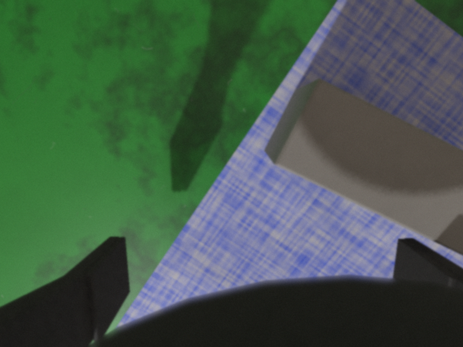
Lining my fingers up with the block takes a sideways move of 4 centimeters to the right.
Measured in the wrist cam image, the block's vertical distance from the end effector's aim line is 4 centimeters up.
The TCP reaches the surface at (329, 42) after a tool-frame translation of 3 centimeters to the right, 8 centimeters up and 3 centimeters forward.
